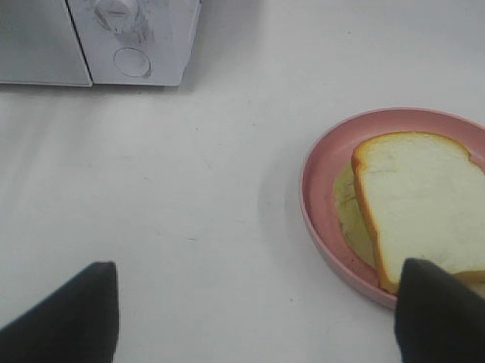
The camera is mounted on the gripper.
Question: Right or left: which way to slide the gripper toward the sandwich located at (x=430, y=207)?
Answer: Right, no doubt.

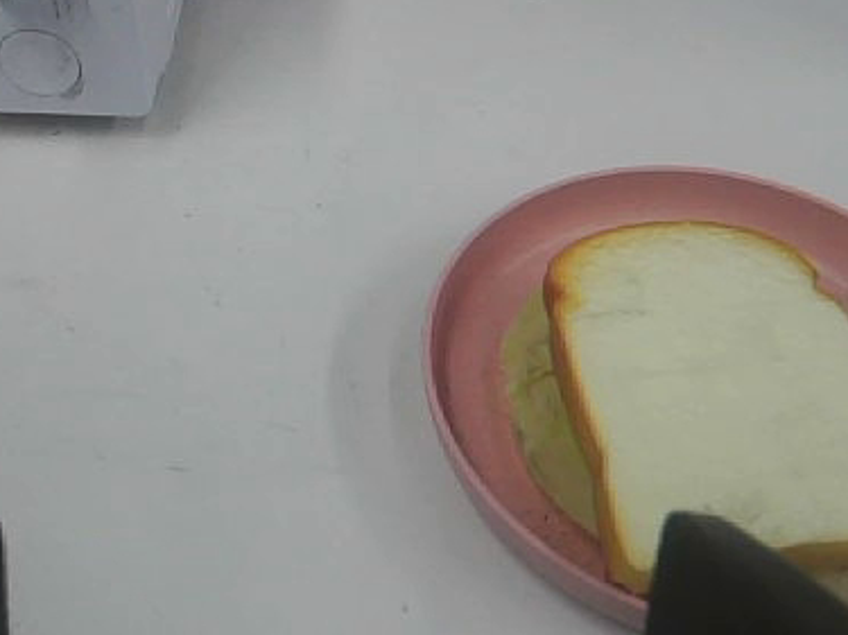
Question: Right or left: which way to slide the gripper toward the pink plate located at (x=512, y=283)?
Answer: Right, no doubt.

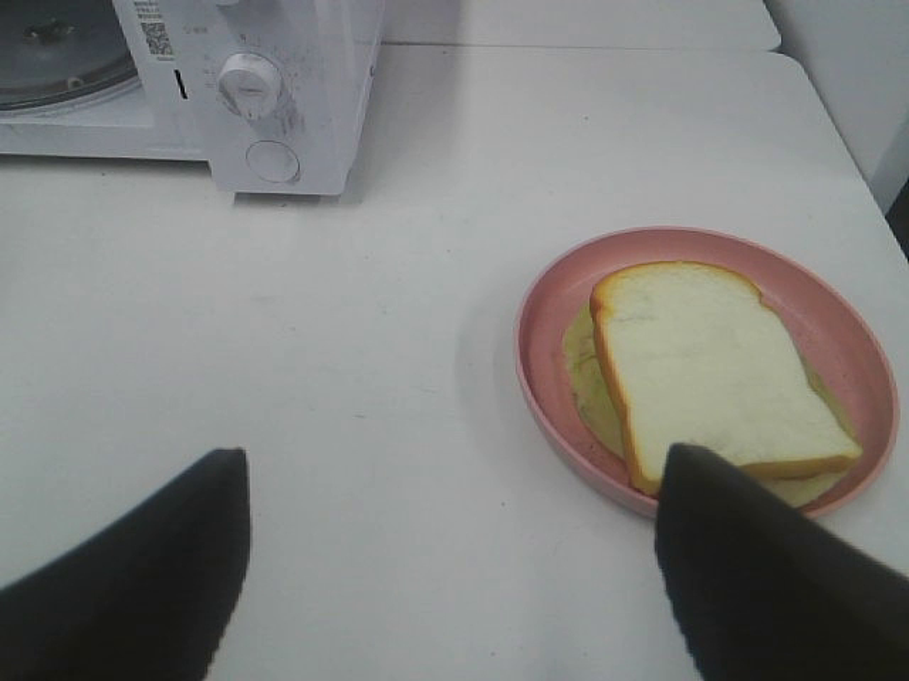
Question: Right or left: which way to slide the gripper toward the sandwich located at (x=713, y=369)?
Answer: Right, no doubt.

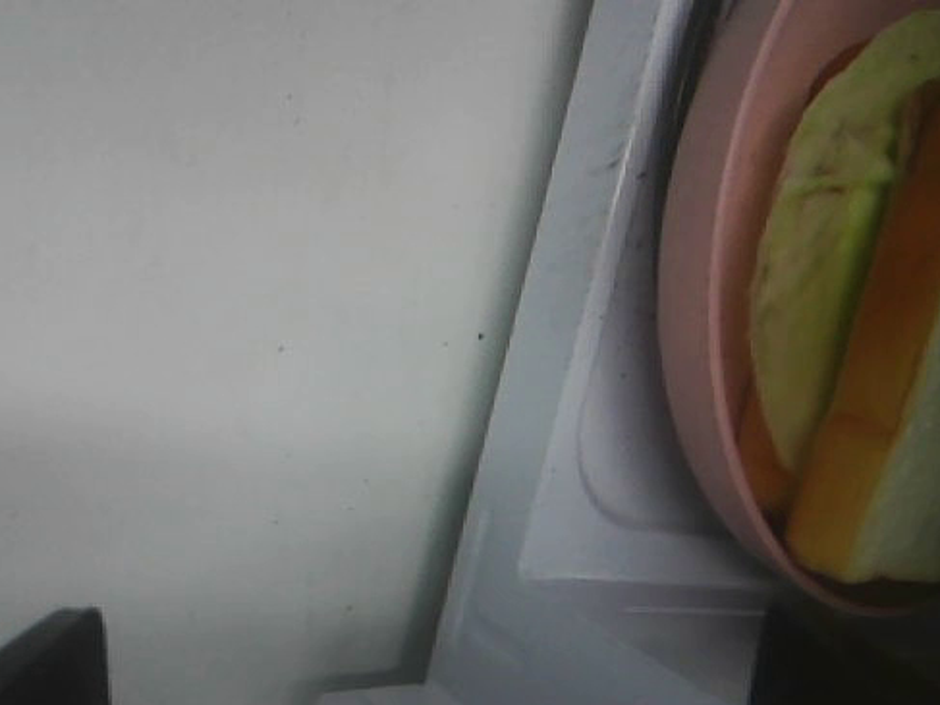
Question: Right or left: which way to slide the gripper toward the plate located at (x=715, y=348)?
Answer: Right, no doubt.

